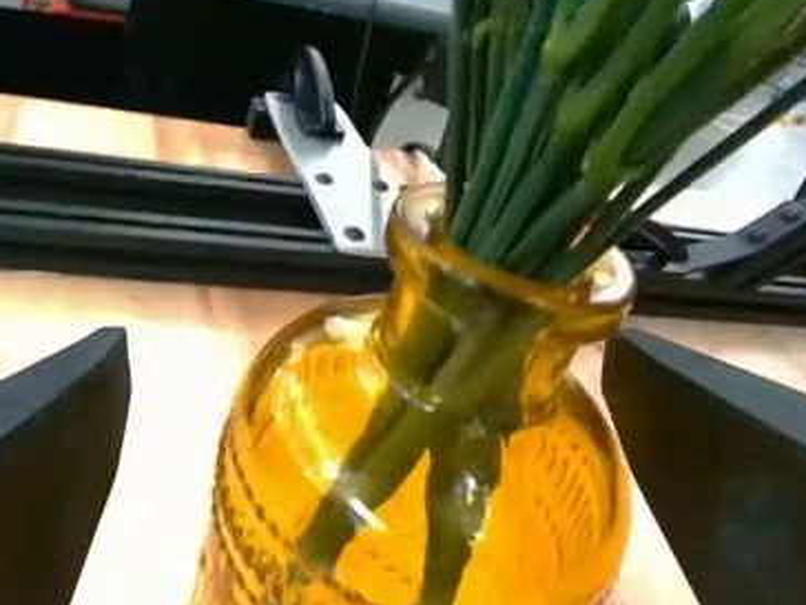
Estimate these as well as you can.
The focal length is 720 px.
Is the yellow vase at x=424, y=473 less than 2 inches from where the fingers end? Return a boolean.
true
